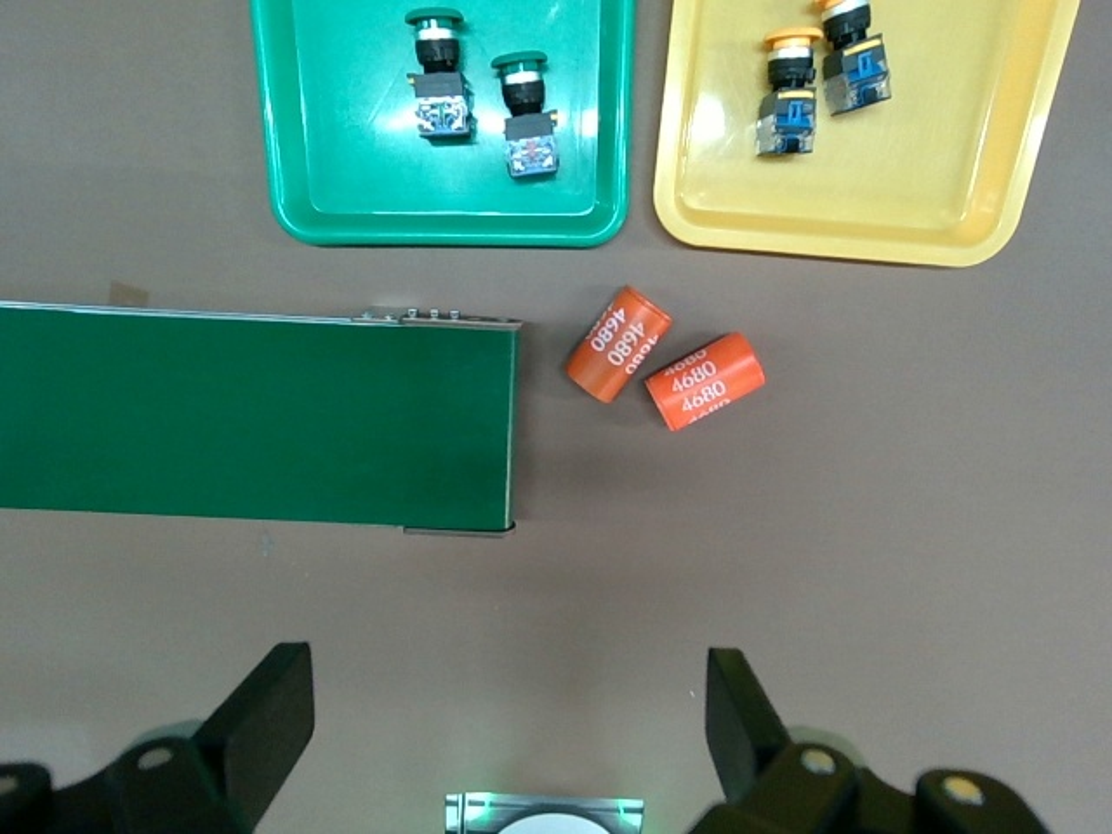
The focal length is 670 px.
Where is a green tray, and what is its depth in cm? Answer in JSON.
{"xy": [357, 178], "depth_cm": 49.1}
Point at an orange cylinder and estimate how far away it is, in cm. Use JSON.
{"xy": [628, 330], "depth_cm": 48.4}
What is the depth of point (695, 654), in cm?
61.6
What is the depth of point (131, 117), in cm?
47.7
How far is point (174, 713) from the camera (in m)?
0.63
